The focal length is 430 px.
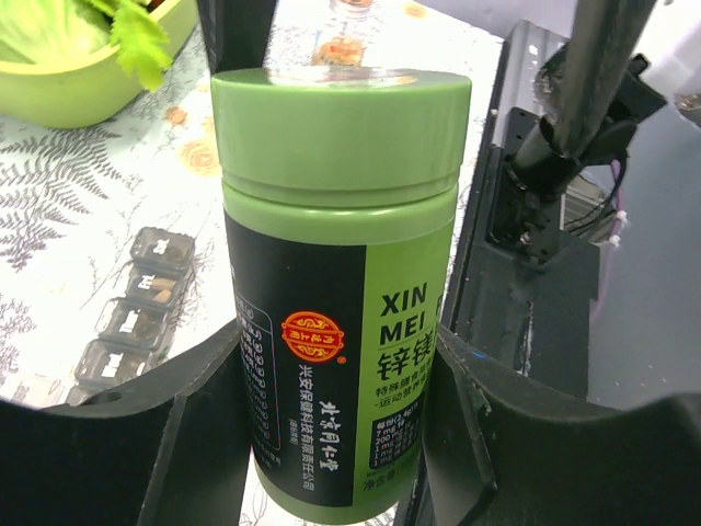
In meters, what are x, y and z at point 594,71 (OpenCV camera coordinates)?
(0.050, -0.039, 0.084)

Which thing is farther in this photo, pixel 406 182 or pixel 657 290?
pixel 657 290

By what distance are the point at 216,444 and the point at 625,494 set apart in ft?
0.256

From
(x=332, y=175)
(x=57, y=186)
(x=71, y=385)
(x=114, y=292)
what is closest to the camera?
(x=332, y=175)

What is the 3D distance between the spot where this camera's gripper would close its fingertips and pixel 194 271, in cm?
20.4

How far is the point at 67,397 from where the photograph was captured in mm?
264

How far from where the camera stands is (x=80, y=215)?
32.3 centimetres

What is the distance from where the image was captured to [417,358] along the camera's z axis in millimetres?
97

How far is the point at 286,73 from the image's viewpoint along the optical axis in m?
0.089

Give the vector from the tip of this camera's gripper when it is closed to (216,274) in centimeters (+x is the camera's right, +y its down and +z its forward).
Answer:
(-9.3, -1.2, 17.5)

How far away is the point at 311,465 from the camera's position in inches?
3.94

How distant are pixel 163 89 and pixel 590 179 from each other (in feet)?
1.480

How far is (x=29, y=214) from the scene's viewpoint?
31.5cm

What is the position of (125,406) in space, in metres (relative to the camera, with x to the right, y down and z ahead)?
(-0.034, 0.022, 0.067)

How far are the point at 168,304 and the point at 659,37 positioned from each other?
0.375m

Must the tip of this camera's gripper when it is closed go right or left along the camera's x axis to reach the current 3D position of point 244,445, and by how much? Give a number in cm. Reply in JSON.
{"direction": "left", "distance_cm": 2.5}

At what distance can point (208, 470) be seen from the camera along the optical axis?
89mm

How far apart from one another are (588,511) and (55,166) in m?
0.401

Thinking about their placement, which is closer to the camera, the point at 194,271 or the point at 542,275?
the point at 194,271

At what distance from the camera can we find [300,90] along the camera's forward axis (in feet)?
0.222

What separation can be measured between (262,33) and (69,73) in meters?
0.257

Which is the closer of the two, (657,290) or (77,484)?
(77,484)

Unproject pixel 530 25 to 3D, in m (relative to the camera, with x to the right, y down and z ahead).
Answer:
(0.263, -0.335, 0.591)

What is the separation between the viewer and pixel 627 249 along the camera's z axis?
431 millimetres

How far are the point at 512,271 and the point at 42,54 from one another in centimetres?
40.2

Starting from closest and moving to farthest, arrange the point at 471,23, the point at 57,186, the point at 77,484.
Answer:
1. the point at 77,484
2. the point at 57,186
3. the point at 471,23

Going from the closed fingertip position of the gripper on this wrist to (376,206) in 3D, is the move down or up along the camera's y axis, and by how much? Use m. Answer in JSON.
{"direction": "up", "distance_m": 0.029}
